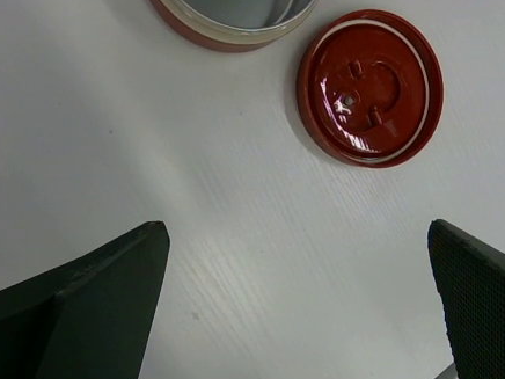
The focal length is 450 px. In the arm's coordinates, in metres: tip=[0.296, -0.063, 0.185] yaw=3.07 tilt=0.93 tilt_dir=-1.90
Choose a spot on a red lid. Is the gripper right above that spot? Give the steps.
Red lid: pixel (371, 89)
Going straight down, the gripper lands at: (215, 207)
Offset right in the picture: about 0.117 m
Offset up in the picture: about 0.088 m
Picture right, in the arm's axes = (cos(yaw), sin(yaw)) = (cos(3.07), sin(3.07)) = (-0.997, 0.072)
Picture up, in the arm's axes = (-sin(yaw), cos(yaw)) = (-0.072, -0.997)
Move = offset right * picture right + offset up * picture up = 0.117 * (-0.997, 0.072) + 0.088 * (-0.072, -0.997) = (-0.123, -0.079) m
Goal = tip + move = (0.296, -0.063) + (-0.123, -0.079) = (0.173, -0.142) m
Distance to move = sqrt((-0.123)^2 + (-0.079)^2) = 0.146 m
Lined up (within 0.02 m)? 0.146 >= 0.02, so no
